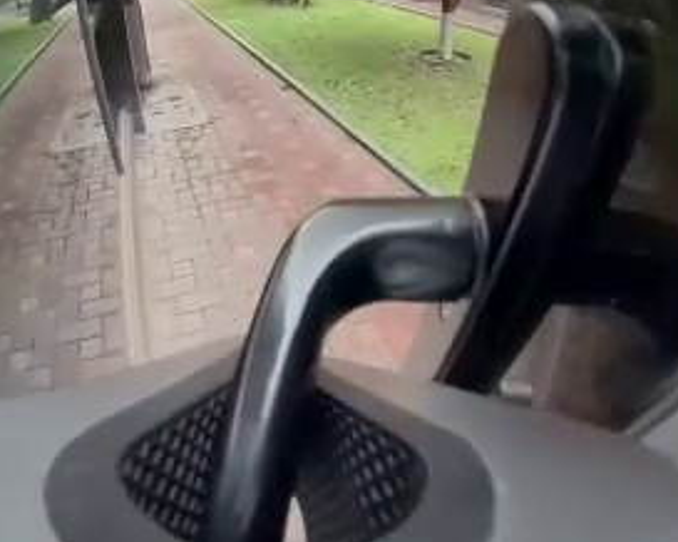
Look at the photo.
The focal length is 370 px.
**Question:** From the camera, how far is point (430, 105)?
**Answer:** about 2776 mm

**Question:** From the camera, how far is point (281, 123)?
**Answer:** about 2520 mm

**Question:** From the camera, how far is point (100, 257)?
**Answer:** about 1434 mm

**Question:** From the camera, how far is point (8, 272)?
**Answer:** about 1284 mm

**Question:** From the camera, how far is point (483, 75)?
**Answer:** about 3346 mm

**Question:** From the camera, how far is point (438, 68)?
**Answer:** about 3440 mm

